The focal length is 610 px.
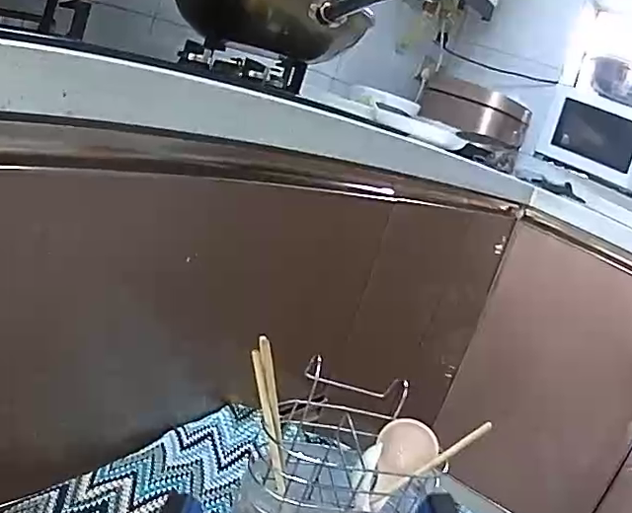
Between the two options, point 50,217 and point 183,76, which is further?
point 183,76

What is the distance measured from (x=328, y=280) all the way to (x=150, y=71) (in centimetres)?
38.9

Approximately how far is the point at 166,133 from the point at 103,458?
1.019 feet

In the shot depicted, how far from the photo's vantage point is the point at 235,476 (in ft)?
1.821

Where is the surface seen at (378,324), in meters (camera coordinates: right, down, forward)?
(0.095, 0.102, 0.911)

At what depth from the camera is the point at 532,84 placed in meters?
1.769

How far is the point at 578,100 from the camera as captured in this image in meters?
1.690

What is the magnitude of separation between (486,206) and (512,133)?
0.644 metres

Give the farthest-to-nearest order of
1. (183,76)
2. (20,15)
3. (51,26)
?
(51,26) → (20,15) → (183,76)

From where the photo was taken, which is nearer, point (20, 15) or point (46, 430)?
point (46, 430)

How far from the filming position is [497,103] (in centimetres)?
159.1

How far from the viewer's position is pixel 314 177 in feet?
2.076

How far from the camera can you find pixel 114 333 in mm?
488

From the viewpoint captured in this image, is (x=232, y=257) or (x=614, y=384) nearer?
(x=232, y=257)

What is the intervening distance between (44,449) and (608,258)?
1117mm

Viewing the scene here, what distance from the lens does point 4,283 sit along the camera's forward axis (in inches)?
15.13

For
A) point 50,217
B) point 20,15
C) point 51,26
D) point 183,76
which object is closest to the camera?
point 50,217

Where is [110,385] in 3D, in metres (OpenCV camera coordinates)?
(-0.183, 0.111, 0.508)

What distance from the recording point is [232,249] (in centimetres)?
57.4

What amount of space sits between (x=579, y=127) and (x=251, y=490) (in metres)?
1.633

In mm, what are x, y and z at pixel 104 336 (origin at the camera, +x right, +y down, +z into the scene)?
(-176, 64, 481)

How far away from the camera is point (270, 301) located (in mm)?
660

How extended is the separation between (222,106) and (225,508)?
34.5 centimetres
